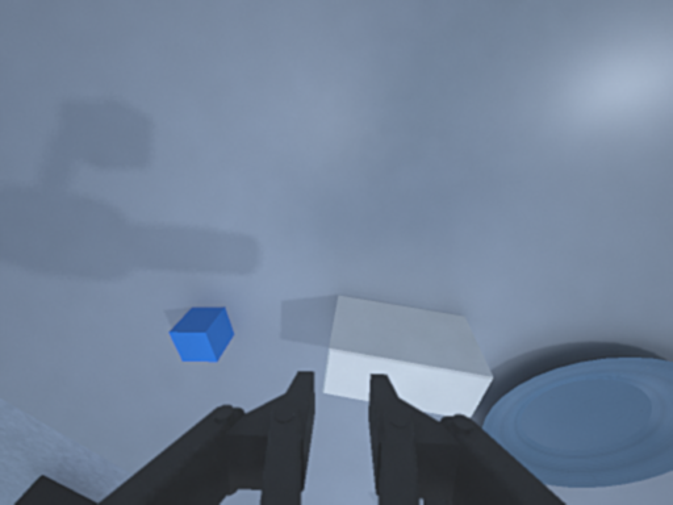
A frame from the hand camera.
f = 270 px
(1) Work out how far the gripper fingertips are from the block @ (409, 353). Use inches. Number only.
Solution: 3.5
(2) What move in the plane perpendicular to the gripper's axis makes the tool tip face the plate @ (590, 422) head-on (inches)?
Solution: 8.4 right / 5.2 down
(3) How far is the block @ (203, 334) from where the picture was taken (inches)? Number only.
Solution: 8.0
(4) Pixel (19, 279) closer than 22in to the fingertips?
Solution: Yes.
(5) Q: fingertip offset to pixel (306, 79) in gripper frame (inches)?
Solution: 0.8 left / 4.8 up / 3.6 forward
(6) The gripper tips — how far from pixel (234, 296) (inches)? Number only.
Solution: 6.3
